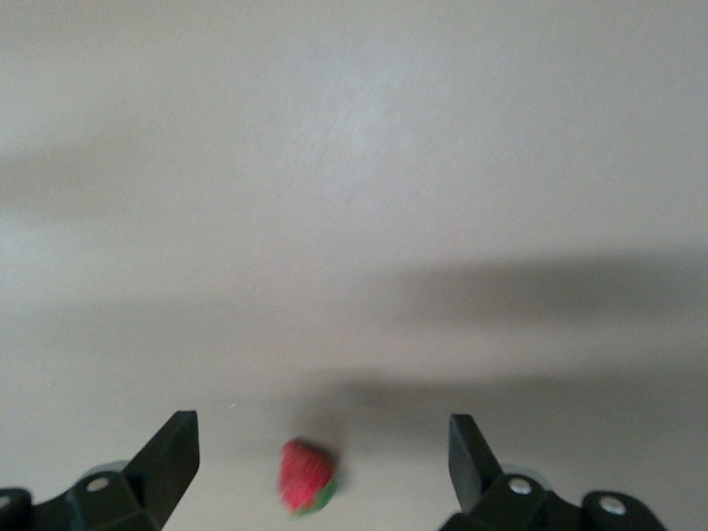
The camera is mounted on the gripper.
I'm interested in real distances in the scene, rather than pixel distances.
Distance of the spot at (x=160, y=326) relative to the spot at (x=106, y=49)?
Answer:
16.6 cm.
How far away does the spot at (x=106, y=49) sit from the point where this was shot?
Answer:
24.7 cm.
Measure the straight-line distance from the spot at (x=428, y=298) to the spot at (x=100, y=480).
Answer:
15.6 cm.
In terms of distance to the camera, which is greater: the spot at (x=94, y=299) or the spot at (x=100, y=480)?
Answer:
The spot at (x=94, y=299).
Determine whether the spot at (x=342, y=306) is located at a distance greater than 30 cm from the camera. Reply YES or NO.
Answer:
NO.
Can you measure the spot at (x=239, y=294) to the spot at (x=94, y=299)?
Answer:
10.3 cm.
Which is nearer to us in this shot, the spot at (x=160, y=326) or the spot at (x=428, y=298)?
Answer:
The spot at (x=428, y=298).
